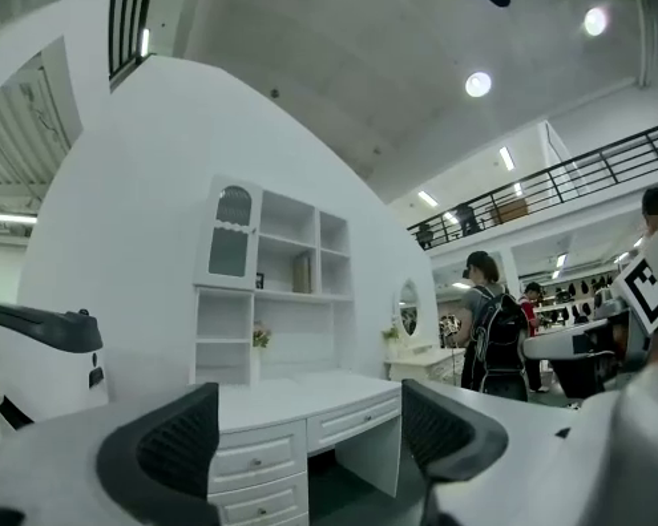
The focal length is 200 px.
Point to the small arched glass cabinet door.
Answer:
(230, 231)

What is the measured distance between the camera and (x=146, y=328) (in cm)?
77.4

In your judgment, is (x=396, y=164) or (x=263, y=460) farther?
(x=396, y=164)

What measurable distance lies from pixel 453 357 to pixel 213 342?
6.788 ft

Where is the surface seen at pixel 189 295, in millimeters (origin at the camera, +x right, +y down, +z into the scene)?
(-781, 168, 963)

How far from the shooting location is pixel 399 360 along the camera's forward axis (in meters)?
1.675

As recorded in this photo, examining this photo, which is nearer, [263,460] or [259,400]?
[263,460]

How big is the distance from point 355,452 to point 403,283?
1706 mm

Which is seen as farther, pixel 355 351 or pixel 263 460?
pixel 355 351

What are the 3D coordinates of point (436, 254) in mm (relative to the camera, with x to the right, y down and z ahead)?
(2624, -251, 4661)

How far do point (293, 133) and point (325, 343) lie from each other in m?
2.036

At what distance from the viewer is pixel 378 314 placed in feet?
6.069

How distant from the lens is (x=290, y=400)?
2.341 feet

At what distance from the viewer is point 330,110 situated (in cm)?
464.0

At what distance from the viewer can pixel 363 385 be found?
94.9 cm

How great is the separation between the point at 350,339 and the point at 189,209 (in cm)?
138.5

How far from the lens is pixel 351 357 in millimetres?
1295

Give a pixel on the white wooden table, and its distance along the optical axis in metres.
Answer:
(287, 407), 0.640 metres

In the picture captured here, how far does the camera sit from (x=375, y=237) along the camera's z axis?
85.78 inches
